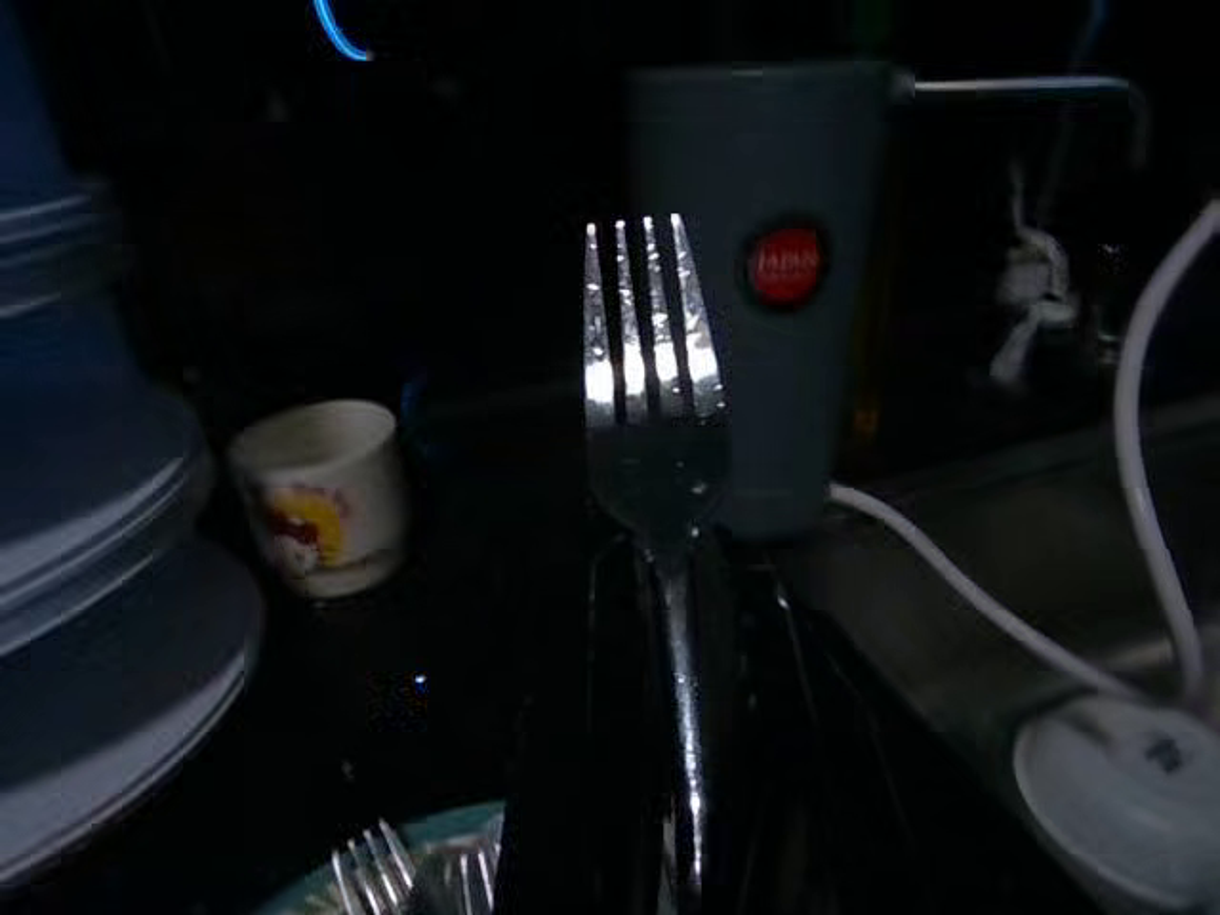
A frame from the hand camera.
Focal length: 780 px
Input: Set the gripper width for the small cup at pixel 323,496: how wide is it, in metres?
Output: 0.08 m
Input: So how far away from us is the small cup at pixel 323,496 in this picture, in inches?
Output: 16 in
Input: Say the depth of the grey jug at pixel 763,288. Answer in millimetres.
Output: 379 mm
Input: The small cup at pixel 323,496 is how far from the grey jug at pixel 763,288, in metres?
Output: 0.25 m
